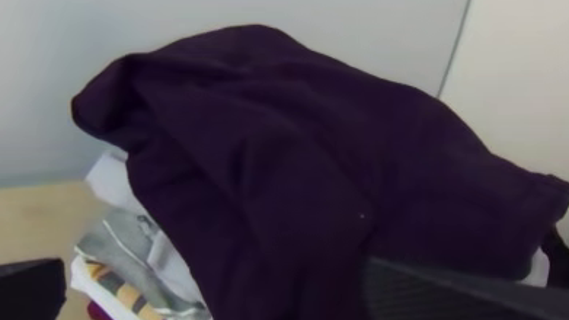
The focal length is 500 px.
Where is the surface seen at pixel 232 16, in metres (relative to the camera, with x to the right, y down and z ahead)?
(-0.056, -0.159, 0.536)

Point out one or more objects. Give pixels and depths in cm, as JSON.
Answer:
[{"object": "dark garment", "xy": [306, 189], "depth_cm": 24.1}]

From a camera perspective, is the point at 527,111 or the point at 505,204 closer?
the point at 505,204

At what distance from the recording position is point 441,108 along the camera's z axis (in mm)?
310

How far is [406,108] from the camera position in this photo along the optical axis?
300 mm

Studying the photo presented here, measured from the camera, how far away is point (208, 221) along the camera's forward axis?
0.270 metres

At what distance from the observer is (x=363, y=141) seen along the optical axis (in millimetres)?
273

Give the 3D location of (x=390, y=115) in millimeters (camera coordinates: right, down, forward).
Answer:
(64, -26, 295)

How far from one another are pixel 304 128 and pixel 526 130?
0.874 metres

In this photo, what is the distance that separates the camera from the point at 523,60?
2.669 ft

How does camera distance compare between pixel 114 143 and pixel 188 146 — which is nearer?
pixel 188 146

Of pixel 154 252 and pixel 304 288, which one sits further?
pixel 154 252

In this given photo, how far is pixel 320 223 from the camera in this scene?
0.763 feet

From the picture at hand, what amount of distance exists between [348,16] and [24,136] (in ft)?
1.374

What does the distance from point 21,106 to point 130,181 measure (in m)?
0.291

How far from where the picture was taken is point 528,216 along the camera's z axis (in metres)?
0.231

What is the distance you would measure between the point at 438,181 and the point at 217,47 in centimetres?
16.0

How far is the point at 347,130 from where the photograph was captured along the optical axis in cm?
27.3
